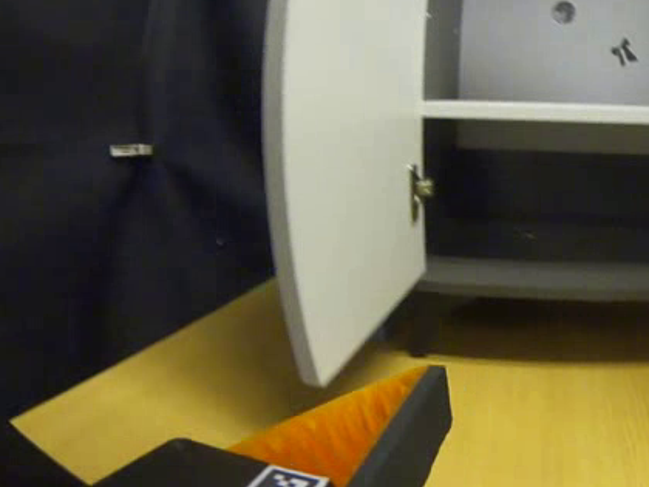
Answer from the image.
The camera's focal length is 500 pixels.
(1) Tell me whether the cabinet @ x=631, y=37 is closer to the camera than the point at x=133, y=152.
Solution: Yes
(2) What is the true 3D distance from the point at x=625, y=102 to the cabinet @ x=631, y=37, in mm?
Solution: Approximately 119mm
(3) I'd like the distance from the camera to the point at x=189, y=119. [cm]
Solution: Approximately 110.5cm
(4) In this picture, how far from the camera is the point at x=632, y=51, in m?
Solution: Approximately 0.574m
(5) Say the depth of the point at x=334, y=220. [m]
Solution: Approximately 0.340m
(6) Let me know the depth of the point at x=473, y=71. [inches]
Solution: Approximately 27.8in
